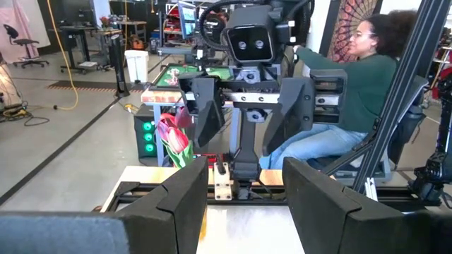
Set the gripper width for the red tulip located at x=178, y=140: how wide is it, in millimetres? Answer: 35 millimetres.
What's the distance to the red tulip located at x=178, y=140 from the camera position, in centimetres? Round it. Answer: 40 centimetres.
